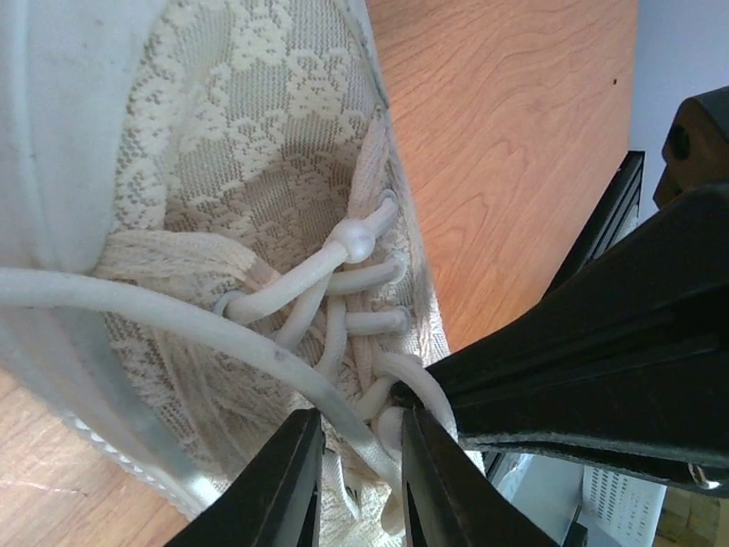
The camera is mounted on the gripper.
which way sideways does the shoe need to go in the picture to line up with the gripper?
right
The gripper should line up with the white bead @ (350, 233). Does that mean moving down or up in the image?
up
